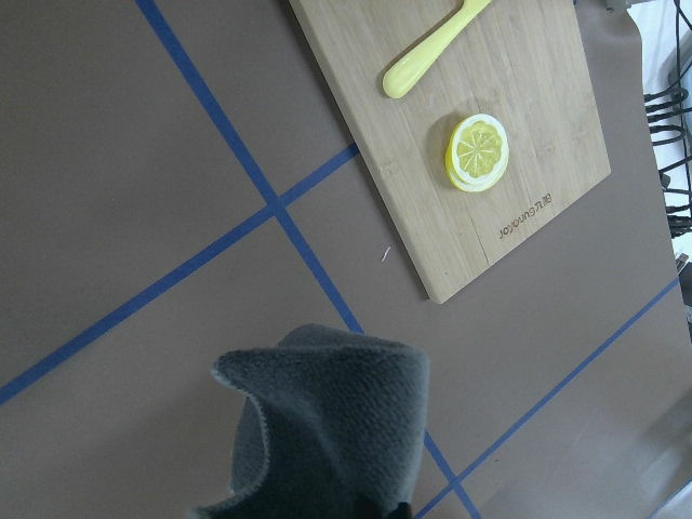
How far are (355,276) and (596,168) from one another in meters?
0.282

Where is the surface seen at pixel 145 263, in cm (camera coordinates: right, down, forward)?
(-14.3, 0.1, 35.8)

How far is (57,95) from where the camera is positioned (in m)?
0.309

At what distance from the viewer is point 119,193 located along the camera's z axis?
13.33 inches

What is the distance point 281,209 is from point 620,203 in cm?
39.9

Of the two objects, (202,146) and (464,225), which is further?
(464,225)

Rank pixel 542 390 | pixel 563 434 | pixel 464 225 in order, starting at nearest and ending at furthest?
pixel 464 225 < pixel 542 390 < pixel 563 434

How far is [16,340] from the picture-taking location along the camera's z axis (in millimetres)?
336

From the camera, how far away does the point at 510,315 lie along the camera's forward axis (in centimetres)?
53.7

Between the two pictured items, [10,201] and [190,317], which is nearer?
[10,201]

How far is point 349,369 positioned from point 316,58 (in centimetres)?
29.8

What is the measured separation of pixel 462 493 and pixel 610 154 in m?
0.414

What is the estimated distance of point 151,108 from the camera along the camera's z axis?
1.094 ft

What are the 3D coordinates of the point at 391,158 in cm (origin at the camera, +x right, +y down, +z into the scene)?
(3.7, -8.4, 40.6)

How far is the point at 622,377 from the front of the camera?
0.663 m

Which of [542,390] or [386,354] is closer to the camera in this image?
[386,354]

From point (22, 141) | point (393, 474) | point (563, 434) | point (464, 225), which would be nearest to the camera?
point (393, 474)

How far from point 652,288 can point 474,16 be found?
1.441 ft

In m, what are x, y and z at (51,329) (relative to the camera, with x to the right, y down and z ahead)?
(-0.202, 0.046, 0.343)

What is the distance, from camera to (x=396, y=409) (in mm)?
128

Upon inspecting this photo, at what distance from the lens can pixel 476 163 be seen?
421 millimetres

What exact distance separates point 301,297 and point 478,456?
313 mm

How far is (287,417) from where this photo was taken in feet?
0.473
